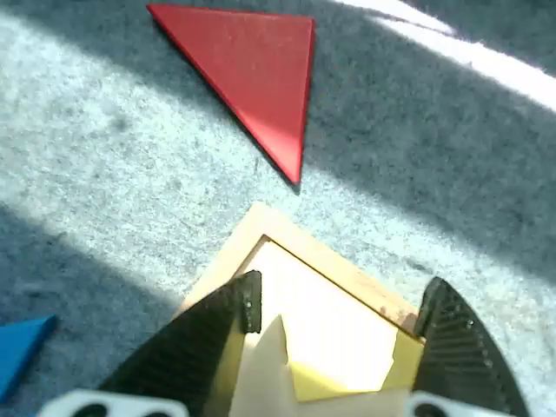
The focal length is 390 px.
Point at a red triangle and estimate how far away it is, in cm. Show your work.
Pixel: (254, 56)
Edges: (219, 96), (311, 19)
Span in the image = sqrt((311 - 219)**2 + (96 - 19)**2) = 120 px
Real span ~ 4.7 cm
Distance from the camera = focal length * real span / span in the image = 390 * 4.7 / 120 = 15.3 cm
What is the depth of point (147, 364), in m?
0.08
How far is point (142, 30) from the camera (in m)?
0.17
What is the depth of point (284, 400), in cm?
16.8
